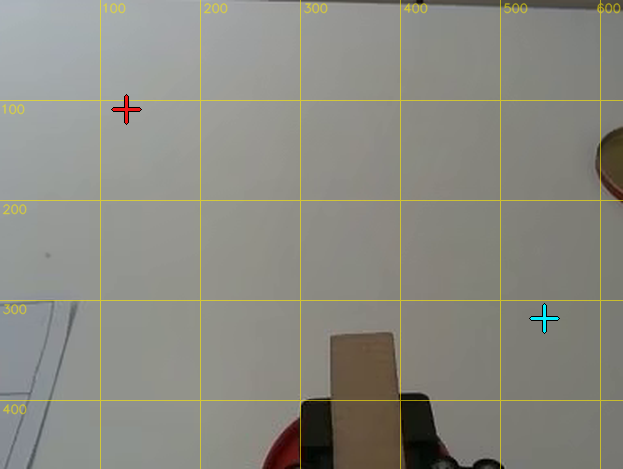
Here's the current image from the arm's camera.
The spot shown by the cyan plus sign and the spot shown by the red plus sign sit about 24 cm from each other.
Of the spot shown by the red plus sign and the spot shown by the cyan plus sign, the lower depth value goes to the spot shown by the cyan plus sign.
